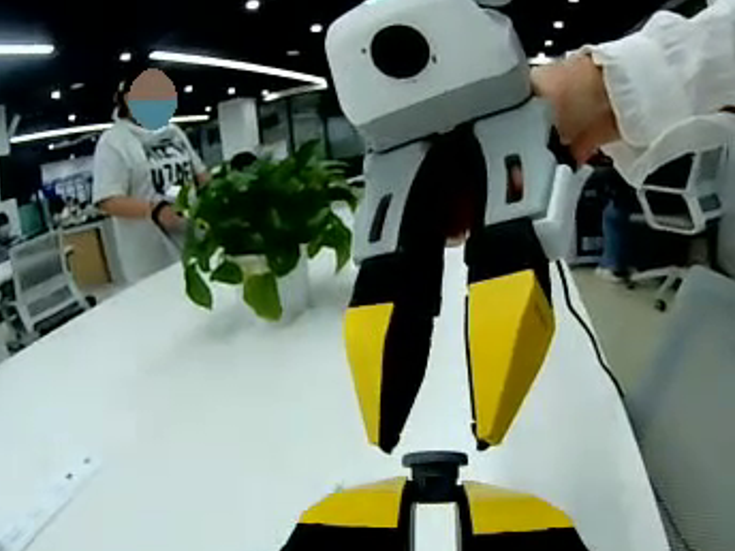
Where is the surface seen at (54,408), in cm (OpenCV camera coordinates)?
(-51.7, 20.5, 58.1)

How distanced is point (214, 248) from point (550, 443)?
0.597 m

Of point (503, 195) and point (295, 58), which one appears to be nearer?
point (503, 195)

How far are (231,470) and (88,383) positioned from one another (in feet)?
1.368

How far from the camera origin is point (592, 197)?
264.7cm

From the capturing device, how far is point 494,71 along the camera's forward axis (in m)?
0.156

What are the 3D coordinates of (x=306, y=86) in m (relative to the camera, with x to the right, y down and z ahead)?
(-0.904, -2.641, 5.920)

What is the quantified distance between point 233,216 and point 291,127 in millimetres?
5747

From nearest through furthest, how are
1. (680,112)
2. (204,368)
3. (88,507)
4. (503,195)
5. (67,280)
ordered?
1. (503,195)
2. (680,112)
3. (88,507)
4. (204,368)
5. (67,280)

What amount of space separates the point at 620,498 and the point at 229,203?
0.689 m

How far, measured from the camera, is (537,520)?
80 millimetres

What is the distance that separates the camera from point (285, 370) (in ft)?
2.055

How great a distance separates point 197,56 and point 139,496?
5.889 m

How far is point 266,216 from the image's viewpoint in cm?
72.9

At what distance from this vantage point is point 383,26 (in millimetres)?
152

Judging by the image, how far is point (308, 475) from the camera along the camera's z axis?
0.405 meters

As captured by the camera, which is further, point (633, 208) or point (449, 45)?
point (633, 208)

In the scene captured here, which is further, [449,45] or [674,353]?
[674,353]

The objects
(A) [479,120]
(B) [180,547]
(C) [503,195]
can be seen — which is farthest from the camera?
(B) [180,547]

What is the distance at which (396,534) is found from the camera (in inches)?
3.16

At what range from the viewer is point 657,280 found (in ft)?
7.561

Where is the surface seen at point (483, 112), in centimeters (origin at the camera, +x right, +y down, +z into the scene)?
(4.6, -6.8, 17.3)

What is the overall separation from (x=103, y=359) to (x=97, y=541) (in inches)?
19.63
